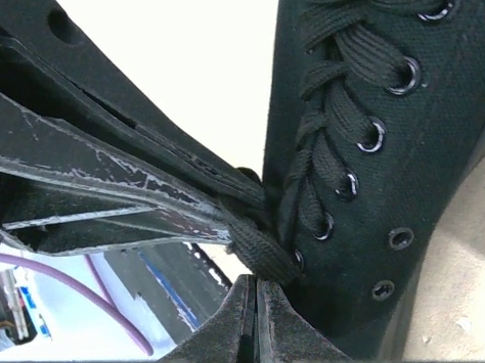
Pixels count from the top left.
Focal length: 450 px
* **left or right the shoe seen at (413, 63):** Right.
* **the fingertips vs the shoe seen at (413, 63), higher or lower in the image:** Lower.
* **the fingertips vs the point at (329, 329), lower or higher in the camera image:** Higher.
